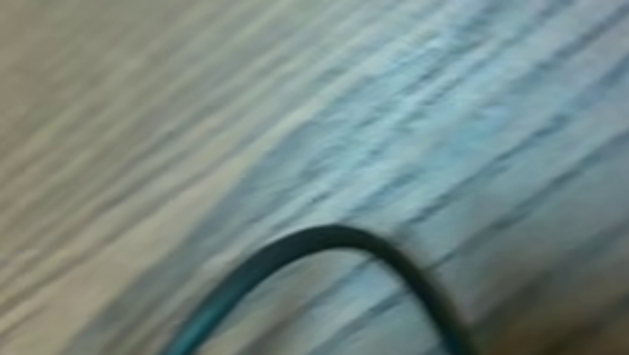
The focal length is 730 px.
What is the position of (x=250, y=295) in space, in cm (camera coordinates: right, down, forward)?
(-1.3, 2.4, 14.7)

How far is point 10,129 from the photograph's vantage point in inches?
6.45

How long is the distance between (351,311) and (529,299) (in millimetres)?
31

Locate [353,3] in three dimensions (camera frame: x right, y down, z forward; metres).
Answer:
(0.007, -0.034, 0.149)

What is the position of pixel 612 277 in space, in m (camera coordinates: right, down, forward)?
(0.049, 0.017, 0.134)

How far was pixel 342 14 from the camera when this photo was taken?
14.9cm

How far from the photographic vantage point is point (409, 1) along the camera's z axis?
0.146 metres

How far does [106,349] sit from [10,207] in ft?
0.136

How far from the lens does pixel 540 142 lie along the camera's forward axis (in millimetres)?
139

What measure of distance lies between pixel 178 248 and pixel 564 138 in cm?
7.5

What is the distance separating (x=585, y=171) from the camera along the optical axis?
5.38 inches

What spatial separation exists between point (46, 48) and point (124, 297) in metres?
0.061

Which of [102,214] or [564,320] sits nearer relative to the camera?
[564,320]

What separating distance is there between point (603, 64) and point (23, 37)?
121mm

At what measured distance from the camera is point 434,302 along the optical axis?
14.0 centimetres

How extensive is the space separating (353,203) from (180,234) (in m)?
0.036

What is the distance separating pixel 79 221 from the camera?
15.7 cm

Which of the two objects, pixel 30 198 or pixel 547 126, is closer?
pixel 547 126

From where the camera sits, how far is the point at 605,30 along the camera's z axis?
0.454ft

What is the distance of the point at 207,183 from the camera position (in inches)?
5.96
